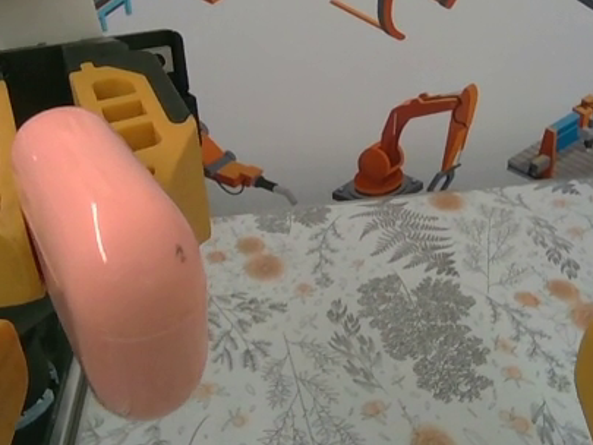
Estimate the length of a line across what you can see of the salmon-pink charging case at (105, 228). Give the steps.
True size ≈ 6.1 cm
Edges: (53, 109), (182, 403)
Apparent size = √((182 - 53)² + (403 - 109)²) = 321 px
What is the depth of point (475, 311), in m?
0.520
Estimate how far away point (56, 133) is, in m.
0.110
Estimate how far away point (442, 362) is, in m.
0.467
